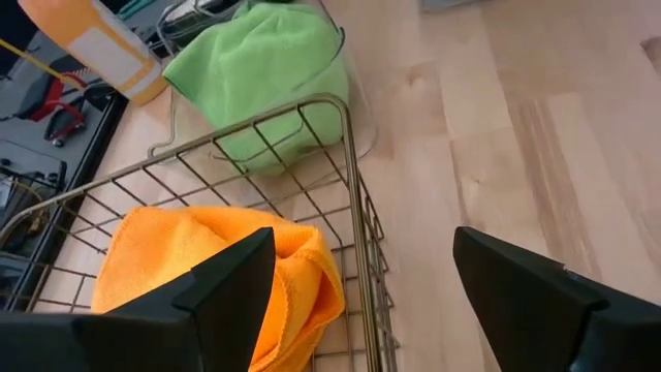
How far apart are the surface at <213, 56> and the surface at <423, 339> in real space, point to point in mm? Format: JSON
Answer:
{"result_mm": 300}
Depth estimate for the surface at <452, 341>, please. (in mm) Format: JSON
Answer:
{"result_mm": 212}
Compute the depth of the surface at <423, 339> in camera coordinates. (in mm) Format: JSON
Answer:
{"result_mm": 219}
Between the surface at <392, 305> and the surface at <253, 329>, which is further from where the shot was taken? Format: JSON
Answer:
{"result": "surface at <392, 305>"}
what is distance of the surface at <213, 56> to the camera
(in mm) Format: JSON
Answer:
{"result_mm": 316}
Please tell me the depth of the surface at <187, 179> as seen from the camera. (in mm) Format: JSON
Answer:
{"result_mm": 402}
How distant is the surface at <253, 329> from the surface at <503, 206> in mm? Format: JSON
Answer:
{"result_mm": 208}
